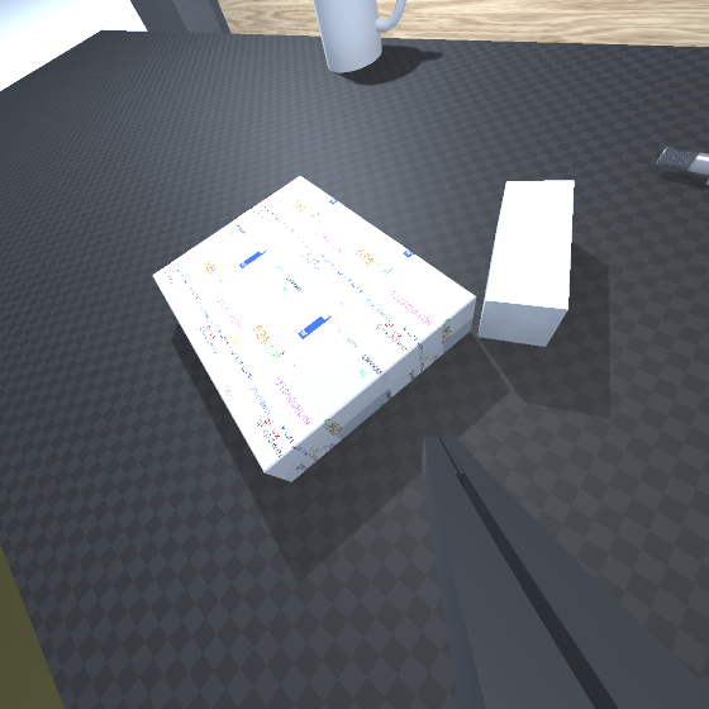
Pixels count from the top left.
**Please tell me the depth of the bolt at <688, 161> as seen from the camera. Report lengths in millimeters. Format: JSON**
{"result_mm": 195}

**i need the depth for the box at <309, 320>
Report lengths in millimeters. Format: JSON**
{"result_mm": 171}

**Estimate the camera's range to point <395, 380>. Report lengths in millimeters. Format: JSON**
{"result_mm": 162}

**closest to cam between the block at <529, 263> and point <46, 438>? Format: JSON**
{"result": "block at <529, 263>"}

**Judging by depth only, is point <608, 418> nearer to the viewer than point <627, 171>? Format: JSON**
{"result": true}

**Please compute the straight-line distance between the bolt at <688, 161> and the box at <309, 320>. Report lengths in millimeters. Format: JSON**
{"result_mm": 248}

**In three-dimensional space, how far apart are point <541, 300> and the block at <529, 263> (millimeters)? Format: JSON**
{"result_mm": 22}

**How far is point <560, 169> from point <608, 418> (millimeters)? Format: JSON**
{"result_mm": 183}

